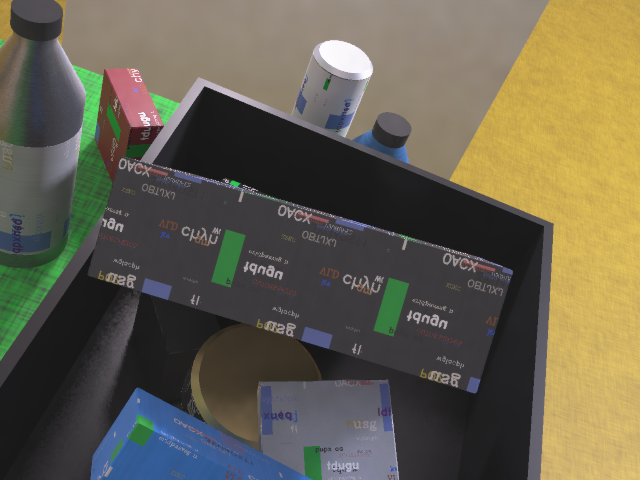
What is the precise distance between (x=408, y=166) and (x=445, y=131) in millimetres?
509

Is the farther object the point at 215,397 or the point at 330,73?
the point at 330,73

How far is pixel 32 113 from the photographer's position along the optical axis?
0.517 m

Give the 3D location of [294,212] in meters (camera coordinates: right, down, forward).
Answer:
(-0.013, -0.014, 0.419)

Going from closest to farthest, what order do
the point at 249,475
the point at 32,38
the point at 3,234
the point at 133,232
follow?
1. the point at 249,475
2. the point at 133,232
3. the point at 32,38
4. the point at 3,234

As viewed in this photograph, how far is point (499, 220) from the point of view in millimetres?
649

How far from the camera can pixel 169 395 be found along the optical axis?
1.863ft

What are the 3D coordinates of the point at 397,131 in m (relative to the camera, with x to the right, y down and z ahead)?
(0.063, -0.088, 0.670)

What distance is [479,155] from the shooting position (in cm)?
208.2

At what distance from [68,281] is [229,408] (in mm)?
119

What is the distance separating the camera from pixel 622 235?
6.665 ft

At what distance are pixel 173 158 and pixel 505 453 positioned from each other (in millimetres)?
320

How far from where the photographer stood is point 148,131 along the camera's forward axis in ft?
2.137

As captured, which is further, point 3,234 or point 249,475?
point 3,234

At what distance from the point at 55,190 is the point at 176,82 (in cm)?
60.9

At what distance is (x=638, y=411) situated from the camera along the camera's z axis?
5.378 feet

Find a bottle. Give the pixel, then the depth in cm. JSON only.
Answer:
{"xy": [37, 136], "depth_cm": 52.8}

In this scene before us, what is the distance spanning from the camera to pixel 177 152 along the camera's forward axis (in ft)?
2.083
